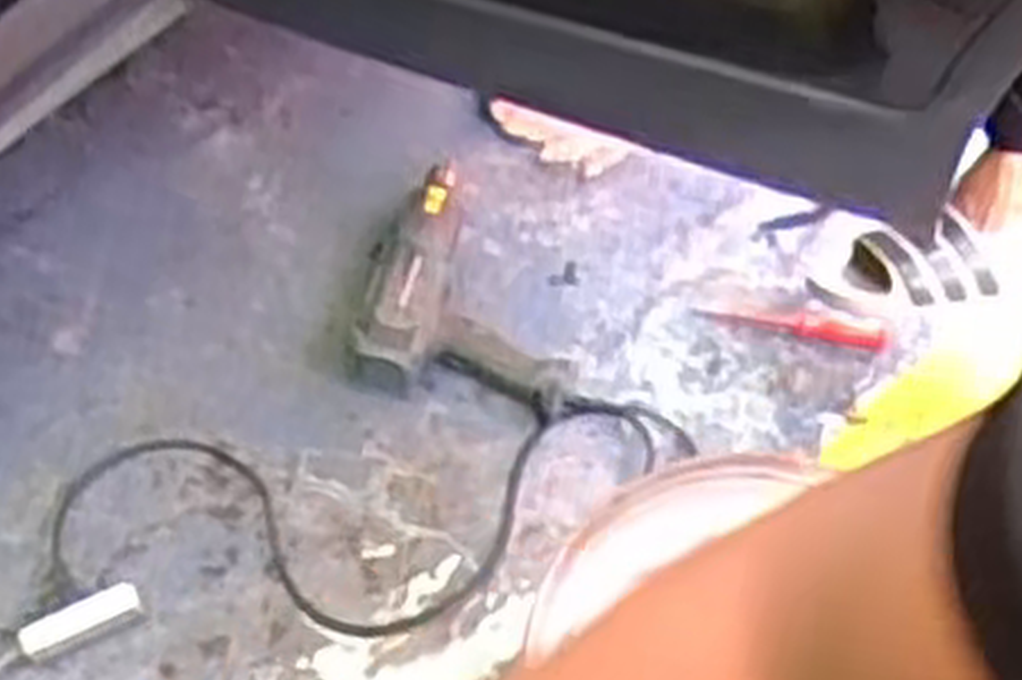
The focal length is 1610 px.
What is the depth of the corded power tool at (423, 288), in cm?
150.9
